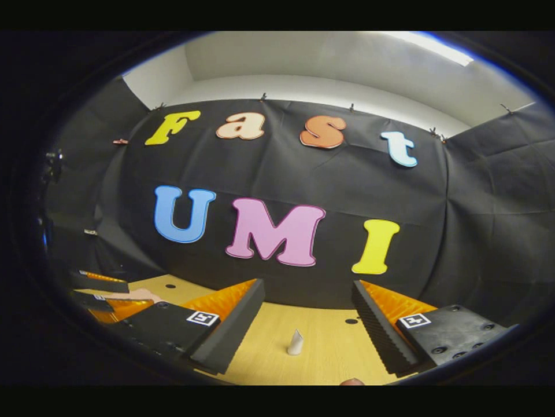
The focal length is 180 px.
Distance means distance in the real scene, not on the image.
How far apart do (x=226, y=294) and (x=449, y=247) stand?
3.405 ft

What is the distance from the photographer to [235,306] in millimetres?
93

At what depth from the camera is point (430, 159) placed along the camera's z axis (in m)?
0.621

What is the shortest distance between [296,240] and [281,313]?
409 mm

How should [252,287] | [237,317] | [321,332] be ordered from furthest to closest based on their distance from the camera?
[321,332] → [252,287] → [237,317]

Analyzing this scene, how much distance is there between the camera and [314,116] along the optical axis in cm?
73.1

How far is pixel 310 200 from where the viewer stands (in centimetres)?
69.2

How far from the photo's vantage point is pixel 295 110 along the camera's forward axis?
2.438 ft

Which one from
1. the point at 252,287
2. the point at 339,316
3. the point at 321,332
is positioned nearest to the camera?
the point at 252,287

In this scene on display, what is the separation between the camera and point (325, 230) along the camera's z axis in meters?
0.677

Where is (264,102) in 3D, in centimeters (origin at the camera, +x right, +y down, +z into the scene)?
(-10.5, -65.0, 76.0)

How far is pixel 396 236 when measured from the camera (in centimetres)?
63.1

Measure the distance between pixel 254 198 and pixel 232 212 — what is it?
11.7cm

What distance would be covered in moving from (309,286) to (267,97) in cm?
119.8

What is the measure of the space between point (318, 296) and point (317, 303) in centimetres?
6.0

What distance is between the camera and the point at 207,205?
0.760 metres

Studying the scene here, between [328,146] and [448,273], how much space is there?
103.6 cm

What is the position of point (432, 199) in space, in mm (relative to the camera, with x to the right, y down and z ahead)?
(762, -75, 608)

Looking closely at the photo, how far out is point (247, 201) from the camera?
72.0cm

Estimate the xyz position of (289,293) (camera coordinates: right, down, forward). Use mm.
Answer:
(39, 421, 689)

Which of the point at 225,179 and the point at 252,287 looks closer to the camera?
the point at 252,287

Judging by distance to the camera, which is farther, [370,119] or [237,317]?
[370,119]

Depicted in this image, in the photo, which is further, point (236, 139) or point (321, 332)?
point (236, 139)
